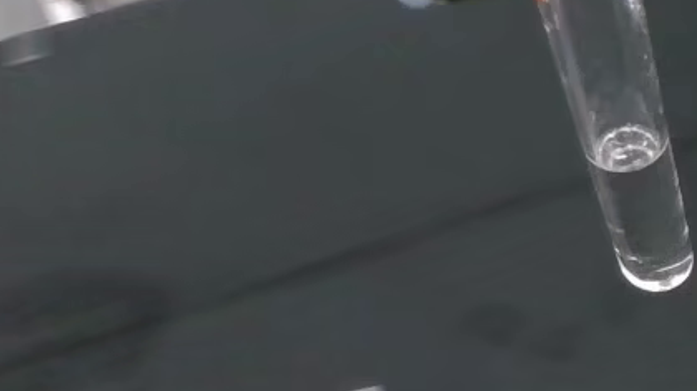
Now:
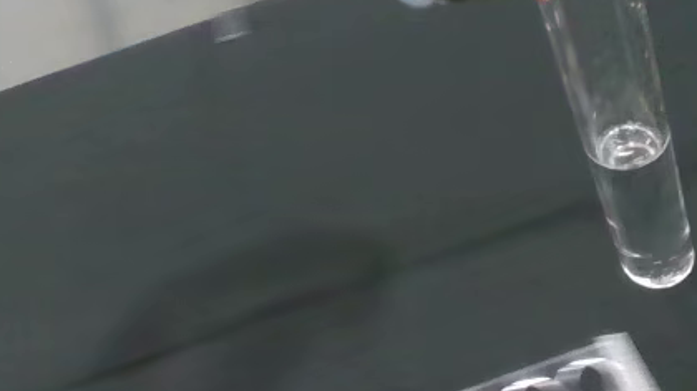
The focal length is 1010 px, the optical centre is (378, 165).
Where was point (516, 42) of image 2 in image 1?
[323, 76]
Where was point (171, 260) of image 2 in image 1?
out of view
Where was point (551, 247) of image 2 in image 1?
[336, 290]
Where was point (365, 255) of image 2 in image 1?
[143, 296]
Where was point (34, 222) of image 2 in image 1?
out of view
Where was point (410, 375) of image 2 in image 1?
out of view
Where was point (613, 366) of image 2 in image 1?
out of view
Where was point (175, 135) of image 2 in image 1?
out of view
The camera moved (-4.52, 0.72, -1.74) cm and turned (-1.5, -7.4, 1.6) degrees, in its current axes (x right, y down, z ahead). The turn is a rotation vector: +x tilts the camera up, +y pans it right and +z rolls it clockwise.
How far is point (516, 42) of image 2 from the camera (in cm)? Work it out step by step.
Match in image 1: (323, 76)
Lens distortion: small
Without the rotation = (323, 76) rotated by (1.5, 7.4, -1.6) degrees = (451, 49)
Disparity in x = 451 - 516 = -65 px
Pixels from centre = 451 - 378 = 73 px
Depth = (focal length * move right - pixels from centre * move ahead) / disparity = (1010 * (-4.52) - 73 * (-1.74)) / (-65) = (-4565.2 - (-127.02)) / (-65) = -4438.18 / (-65) = 68.3 cm
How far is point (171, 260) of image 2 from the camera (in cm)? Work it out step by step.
Match in image 1: out of view, so can't triangulate
Estimated depth: about 61.1 cm
